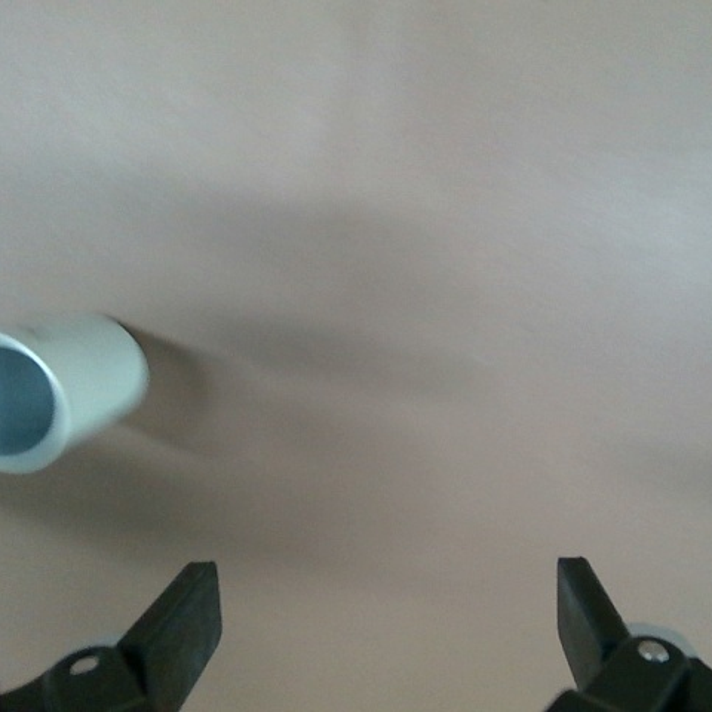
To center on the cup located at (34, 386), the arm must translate left.
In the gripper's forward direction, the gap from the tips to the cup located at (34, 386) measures 210 millimetres.
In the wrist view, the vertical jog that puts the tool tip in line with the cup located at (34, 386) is 18 millimetres up.
